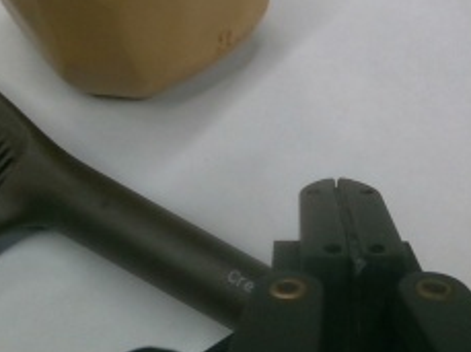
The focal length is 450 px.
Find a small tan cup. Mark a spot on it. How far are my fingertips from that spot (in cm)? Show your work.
Where the fingertips would meet: pixel (330, 219), depth ~ 11.4 cm
Small tan cup: pixel (132, 11), depth ~ 11.2 cm
Ahead = object depth - fingertip depth = 11.2 - 11.4 = -0.2 cm
Right of the fingertips ~ -5.0 cm
Down from the fingertips ~ -5.2 cm
Straight-line distance = sqrt(ahead**2 + right**2 + down**2) = sqrt((-0.2)**2 + (-5.0)**2 + (-5.2)**2) = 7.2 cm
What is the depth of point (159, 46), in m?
0.126
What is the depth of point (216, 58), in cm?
15.2
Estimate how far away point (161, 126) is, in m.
0.145
